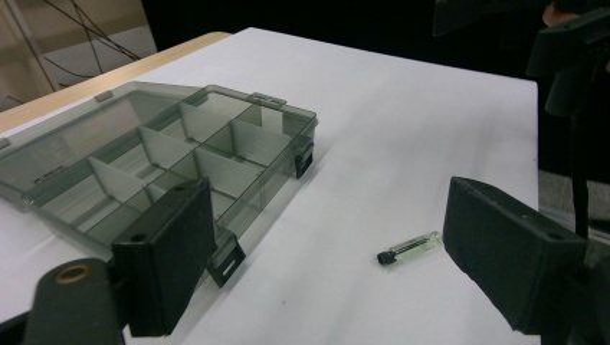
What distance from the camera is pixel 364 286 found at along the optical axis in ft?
0.672

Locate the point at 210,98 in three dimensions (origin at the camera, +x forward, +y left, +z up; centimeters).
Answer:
(33.2, 10.1, 7.9)

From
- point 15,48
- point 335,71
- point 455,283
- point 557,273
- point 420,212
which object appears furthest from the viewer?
point 15,48

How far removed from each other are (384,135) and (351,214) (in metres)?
0.122

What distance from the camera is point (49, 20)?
1.213m

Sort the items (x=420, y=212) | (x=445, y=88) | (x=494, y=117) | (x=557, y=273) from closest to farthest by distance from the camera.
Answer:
1. (x=557, y=273)
2. (x=420, y=212)
3. (x=494, y=117)
4. (x=445, y=88)

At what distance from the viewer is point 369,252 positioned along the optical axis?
22.5 cm

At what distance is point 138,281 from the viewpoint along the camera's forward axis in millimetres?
62

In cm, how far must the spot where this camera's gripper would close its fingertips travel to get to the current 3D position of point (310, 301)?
11.1

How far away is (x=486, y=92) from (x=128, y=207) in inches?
17.35

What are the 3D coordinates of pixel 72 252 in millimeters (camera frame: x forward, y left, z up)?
(218, 164, -56)

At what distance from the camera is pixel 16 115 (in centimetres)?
38.4

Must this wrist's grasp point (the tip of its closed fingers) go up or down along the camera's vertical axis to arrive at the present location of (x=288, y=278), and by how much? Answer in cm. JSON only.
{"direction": "down", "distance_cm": 6.3}

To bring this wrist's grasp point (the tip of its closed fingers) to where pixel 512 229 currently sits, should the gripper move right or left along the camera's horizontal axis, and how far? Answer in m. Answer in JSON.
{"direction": "right", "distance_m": 0.035}

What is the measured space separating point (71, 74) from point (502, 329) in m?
1.733

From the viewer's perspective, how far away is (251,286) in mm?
203

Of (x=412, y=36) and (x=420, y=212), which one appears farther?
(x=412, y=36)

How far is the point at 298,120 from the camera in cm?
30.2

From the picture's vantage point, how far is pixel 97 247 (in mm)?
183

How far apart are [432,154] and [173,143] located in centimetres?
24.4

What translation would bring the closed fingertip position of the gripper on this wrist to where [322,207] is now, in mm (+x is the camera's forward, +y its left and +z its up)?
(143, -5, -21)

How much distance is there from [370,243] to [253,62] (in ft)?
1.167

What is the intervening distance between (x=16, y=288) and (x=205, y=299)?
12.1 centimetres

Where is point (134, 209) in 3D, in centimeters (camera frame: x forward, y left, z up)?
(21.2, 11.6, -2.5)

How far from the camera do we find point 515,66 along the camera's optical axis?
727mm

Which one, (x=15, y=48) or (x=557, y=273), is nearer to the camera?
(x=557, y=273)
